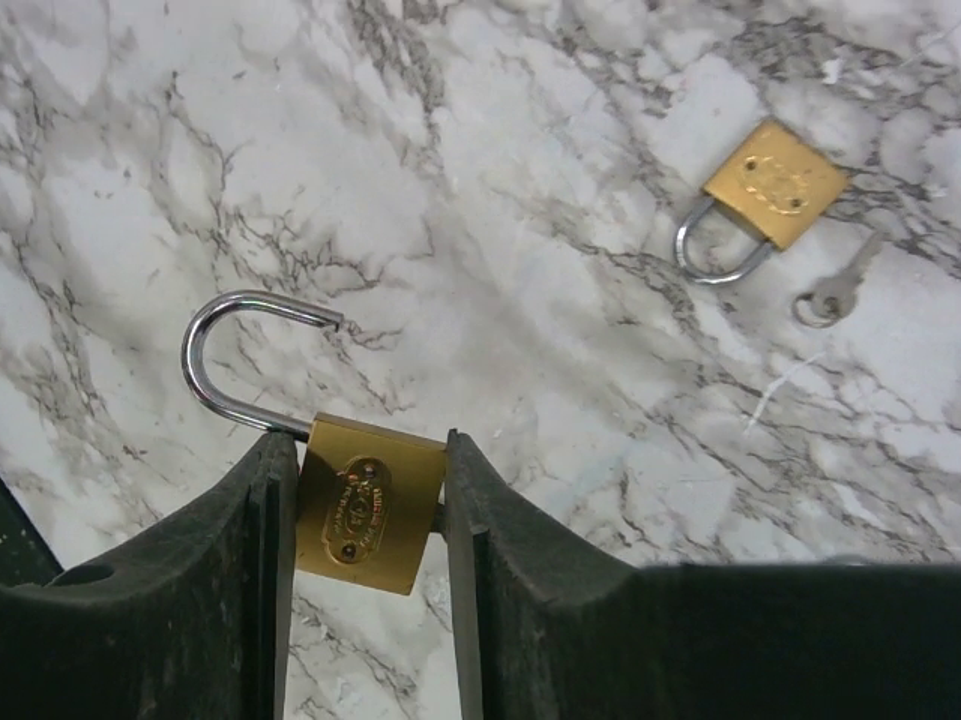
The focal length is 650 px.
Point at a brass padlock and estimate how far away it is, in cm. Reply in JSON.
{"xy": [778, 183], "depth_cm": 22.5}
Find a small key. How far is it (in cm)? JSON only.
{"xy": [823, 306], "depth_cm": 23.0}
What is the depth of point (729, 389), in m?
0.242
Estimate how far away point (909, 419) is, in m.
0.225
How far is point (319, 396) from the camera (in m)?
0.292
